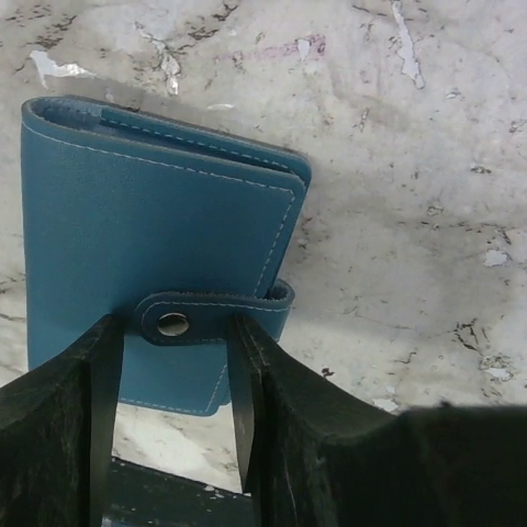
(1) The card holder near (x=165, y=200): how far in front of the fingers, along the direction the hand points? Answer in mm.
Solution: 10
